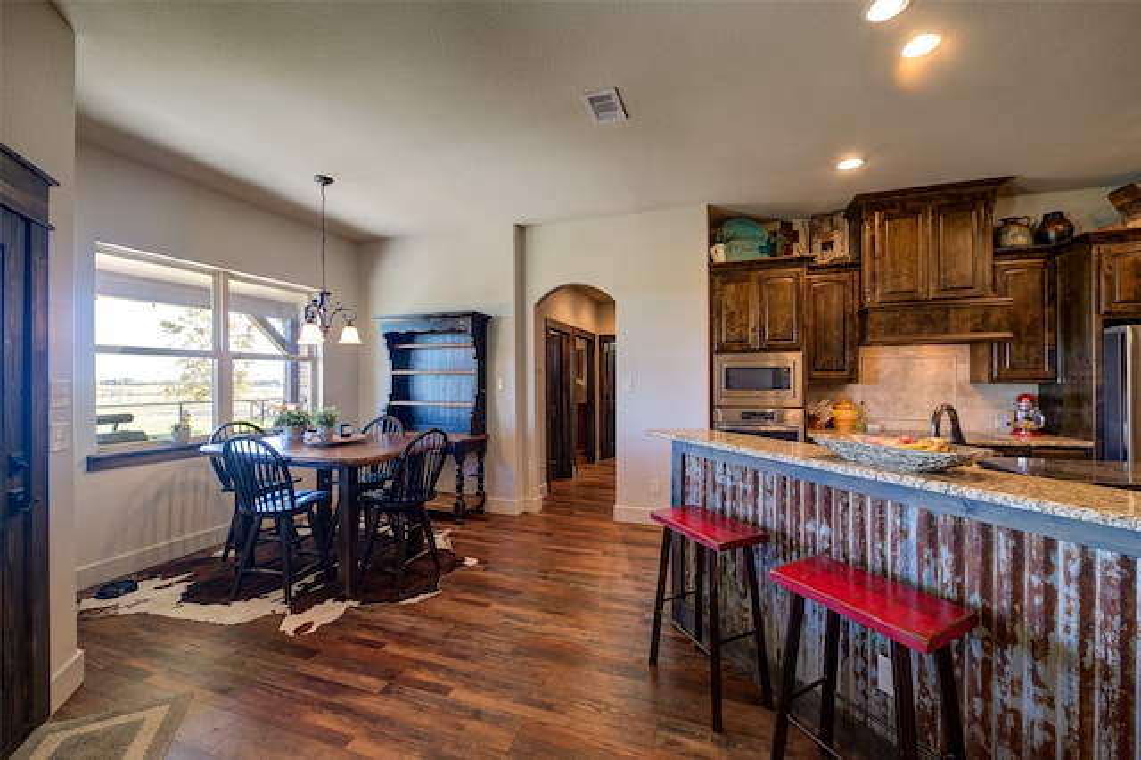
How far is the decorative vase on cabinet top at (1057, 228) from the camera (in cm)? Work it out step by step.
Endpoints: (1036, 229), (1074, 229)
Actual size: about 29.9 cm
Size in the image = 1074 - 1036 = 38 px
Focal length: about 470 px
Depth = focal length * actual size / size in the image = 470 * 29.9 / 38 = 369.8 cm
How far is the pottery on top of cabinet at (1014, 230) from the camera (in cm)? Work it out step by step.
Endpoints: (995, 233), (1033, 233)
Actual size: about 29.8 cm
Size in the image = 1033 - 995 = 38 px
Depth = focal length * actual size / size in the image = 470 * 29.8 / 38 = 368.6 cm
